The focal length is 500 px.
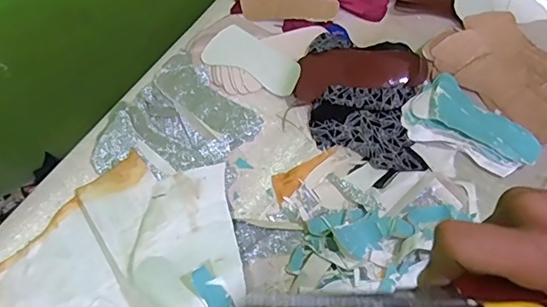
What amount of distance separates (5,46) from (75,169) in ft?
1.757

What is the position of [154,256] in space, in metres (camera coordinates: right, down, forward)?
(-0.150, 0.129, 0.633)

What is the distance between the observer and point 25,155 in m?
1.441

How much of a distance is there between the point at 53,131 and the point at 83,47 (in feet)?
1.138

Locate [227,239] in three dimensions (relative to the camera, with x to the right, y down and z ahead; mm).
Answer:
(-59, 110, 646)

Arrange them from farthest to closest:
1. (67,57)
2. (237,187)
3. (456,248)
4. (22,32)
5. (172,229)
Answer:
1. (67,57)
2. (22,32)
3. (237,187)
4. (172,229)
5. (456,248)

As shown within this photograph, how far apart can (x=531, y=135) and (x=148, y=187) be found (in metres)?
0.549

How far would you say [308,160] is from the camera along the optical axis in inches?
29.11

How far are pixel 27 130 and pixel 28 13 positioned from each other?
0.416 metres

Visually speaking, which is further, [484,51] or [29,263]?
[484,51]

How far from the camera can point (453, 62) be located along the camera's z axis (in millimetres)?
787

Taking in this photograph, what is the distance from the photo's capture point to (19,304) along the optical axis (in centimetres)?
66.4

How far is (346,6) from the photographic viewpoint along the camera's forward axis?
0.835 meters

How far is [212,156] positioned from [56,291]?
0.904 feet

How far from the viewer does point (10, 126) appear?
4.353 feet

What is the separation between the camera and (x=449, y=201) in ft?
2.319

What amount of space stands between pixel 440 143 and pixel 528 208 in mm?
523

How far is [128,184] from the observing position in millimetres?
702

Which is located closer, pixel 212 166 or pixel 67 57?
pixel 212 166

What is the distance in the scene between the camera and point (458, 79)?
0.788 m

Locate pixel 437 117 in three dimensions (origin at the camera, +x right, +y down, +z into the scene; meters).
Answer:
(0.238, -0.053, 0.731)

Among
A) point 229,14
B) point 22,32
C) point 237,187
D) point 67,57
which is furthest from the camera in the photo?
point 67,57
